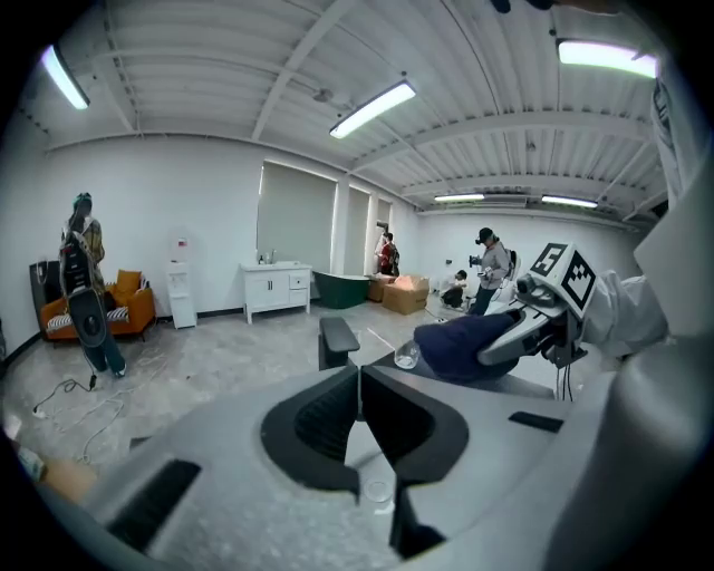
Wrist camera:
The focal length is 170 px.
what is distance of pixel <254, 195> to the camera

Somewhere near 2.19 m.

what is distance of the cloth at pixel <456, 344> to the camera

Somewhere near 0.18 m.

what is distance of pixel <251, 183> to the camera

Somewhere near 2.10 m.

